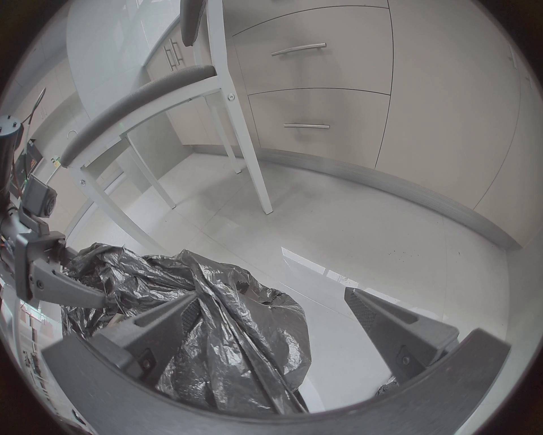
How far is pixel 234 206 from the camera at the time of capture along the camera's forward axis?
21.93 inches

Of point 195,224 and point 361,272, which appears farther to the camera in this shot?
point 195,224

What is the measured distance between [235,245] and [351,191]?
1.484 feet

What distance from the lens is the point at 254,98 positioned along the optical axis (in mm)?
430

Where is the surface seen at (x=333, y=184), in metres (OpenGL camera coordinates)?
(0.241, 0.127, -0.536)

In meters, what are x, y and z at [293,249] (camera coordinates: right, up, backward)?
(0.062, -0.089, -0.404)

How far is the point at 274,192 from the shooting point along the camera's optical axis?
0.566 meters

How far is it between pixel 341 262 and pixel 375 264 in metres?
0.094

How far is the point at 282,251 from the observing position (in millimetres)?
407

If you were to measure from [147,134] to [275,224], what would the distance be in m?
1.063

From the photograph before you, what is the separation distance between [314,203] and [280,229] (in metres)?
0.152

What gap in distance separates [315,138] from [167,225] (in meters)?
0.690

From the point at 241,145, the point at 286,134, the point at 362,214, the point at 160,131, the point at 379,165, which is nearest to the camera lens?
the point at 241,145

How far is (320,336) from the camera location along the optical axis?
25.5cm

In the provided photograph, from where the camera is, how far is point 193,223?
54.5cm

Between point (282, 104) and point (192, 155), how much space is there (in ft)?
3.088

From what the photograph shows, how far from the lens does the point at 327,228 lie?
0.422 m

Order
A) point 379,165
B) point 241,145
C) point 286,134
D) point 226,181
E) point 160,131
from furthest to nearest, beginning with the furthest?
point 160,131
point 226,181
point 286,134
point 379,165
point 241,145

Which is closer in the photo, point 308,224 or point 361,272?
point 361,272

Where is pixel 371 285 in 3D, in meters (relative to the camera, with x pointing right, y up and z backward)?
(0.245, -0.166, -0.296)

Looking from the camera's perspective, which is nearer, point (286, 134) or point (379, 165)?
point (379, 165)

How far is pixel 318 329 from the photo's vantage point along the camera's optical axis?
26.4cm

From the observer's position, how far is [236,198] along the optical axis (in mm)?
587
